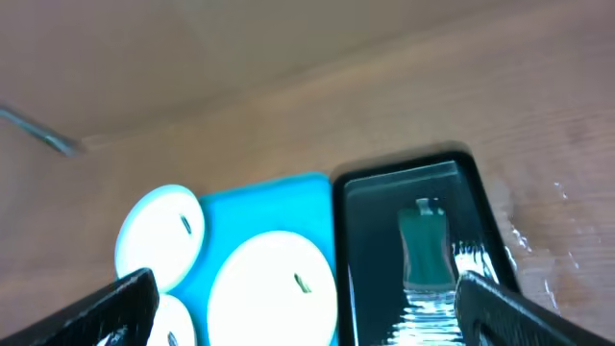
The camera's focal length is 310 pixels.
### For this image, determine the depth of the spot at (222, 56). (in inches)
25.1 inches

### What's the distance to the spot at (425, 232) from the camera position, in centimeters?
35.9 centimeters

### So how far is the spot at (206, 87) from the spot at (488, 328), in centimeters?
72.7 centimeters

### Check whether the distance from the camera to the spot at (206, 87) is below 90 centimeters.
yep

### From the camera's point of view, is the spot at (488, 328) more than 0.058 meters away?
yep

